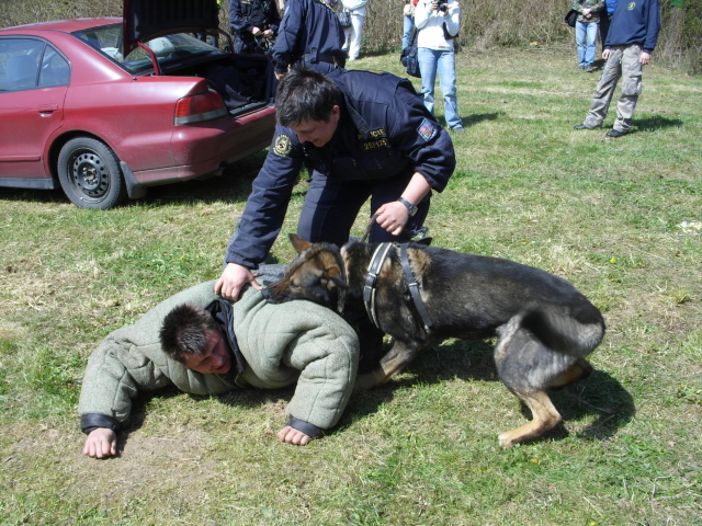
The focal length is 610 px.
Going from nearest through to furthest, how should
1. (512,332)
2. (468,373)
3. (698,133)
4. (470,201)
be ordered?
(512,332) < (468,373) < (470,201) < (698,133)

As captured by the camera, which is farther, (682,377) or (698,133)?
(698,133)

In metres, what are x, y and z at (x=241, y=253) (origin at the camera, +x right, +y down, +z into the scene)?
(-0.62, -0.05, 3.42)

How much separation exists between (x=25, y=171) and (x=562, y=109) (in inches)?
362

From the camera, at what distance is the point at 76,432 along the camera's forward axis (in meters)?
3.25

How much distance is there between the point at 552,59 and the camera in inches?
691

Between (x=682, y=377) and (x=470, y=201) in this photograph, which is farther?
(x=470, y=201)

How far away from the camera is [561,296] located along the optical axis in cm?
302

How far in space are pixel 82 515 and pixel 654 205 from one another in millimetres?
5872

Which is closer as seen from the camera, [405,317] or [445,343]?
[405,317]

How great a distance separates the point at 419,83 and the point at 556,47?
686cm

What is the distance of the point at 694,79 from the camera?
15.3 m

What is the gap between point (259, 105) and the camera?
6902mm

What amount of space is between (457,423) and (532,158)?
18.7ft

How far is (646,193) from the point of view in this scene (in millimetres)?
6668

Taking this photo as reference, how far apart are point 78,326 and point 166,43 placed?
4156 mm

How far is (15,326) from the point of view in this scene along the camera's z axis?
13.8 feet

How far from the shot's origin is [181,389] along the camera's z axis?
345 cm

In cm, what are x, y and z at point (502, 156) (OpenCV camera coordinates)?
(208, -146, 829)

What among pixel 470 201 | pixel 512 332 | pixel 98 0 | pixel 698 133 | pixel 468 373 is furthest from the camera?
pixel 98 0

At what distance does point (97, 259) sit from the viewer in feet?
16.9

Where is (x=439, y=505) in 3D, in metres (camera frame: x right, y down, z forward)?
(0.40, 1.09, 2.72)

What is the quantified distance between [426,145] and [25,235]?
13.9ft
